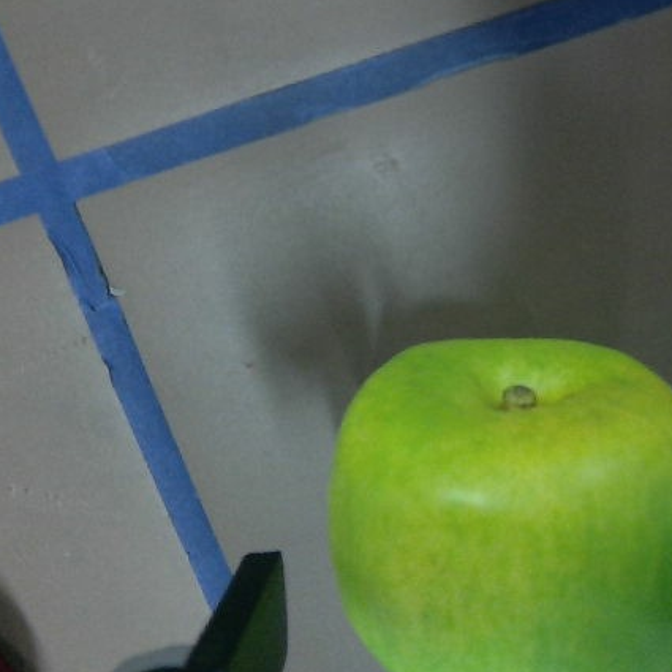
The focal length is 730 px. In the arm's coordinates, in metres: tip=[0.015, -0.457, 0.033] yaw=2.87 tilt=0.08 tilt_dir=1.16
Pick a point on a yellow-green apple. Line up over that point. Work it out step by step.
Yellow-green apple: pixel (522, 505)
Going straight down, the gripper lands at: (503, 564)
Gap right in the picture ≈ 0.001 m
Gap up in the picture ≈ 0.029 m
Picture right, in the arm's axes = (cos(yaw), sin(yaw)) = (cos(2.87), sin(2.87)) = (-0.963, 0.268)
Picture up, in the arm's axes = (-sin(yaw), cos(yaw)) = (-0.268, -0.963)
Move = gap right × picture right + gap up × picture up = 0.001 × (-0.963, 0.268) + 0.029 × (-0.268, -0.963) = (-0.009, -0.028) m
New position = tip + move = (0.015, -0.457) + (-0.009, -0.028) = (0.006, -0.485) m
Length of the move = √((-0.009)² + (-0.028)²) = 0.029 m
Already lined up (within 0.02 m)? 0.029 ≥ 0.02, so no
